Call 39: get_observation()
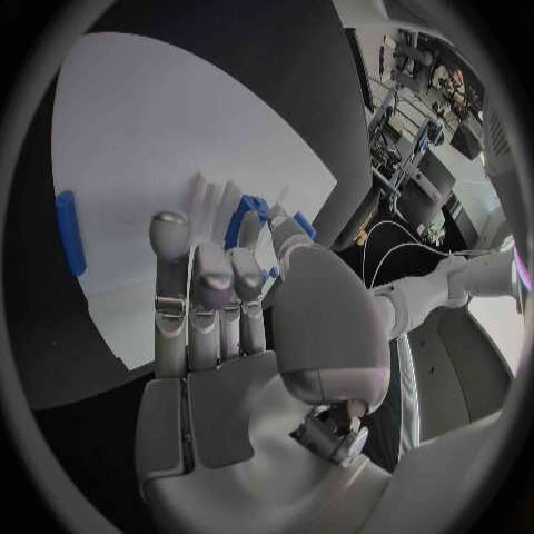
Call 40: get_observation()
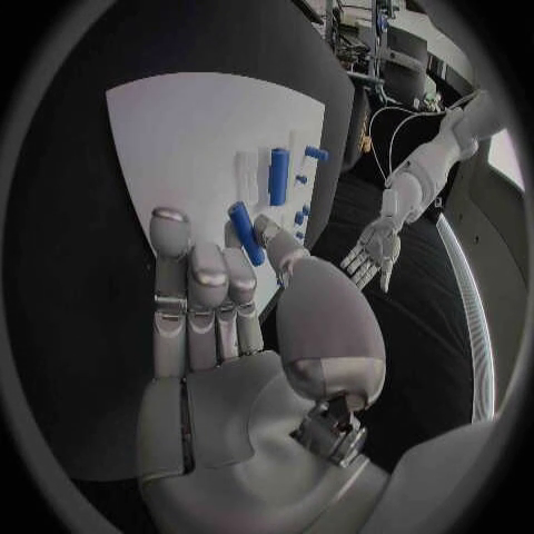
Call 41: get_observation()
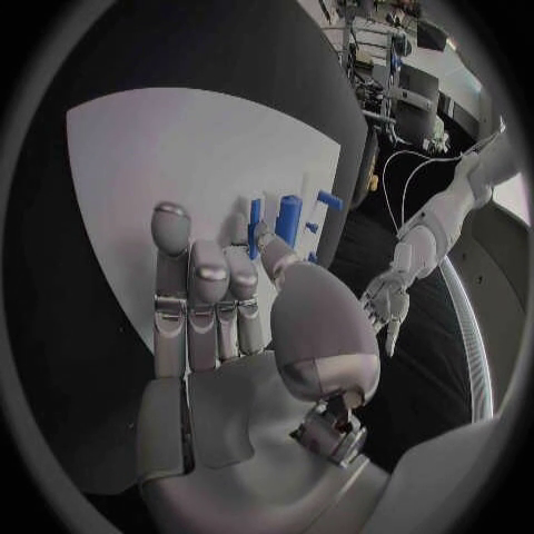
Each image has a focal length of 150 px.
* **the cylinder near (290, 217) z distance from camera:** 6 in
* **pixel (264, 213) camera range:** 6 in
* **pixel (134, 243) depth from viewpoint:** 3 in
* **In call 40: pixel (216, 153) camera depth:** 5 in
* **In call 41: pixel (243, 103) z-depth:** 3 in
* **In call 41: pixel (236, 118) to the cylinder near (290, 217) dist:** 3 in
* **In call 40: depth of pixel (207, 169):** 5 in
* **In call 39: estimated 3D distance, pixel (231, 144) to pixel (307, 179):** 5 in
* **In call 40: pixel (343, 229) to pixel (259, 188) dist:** 58 in
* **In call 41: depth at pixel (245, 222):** 6 in
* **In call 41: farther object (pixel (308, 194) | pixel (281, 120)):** pixel (308, 194)
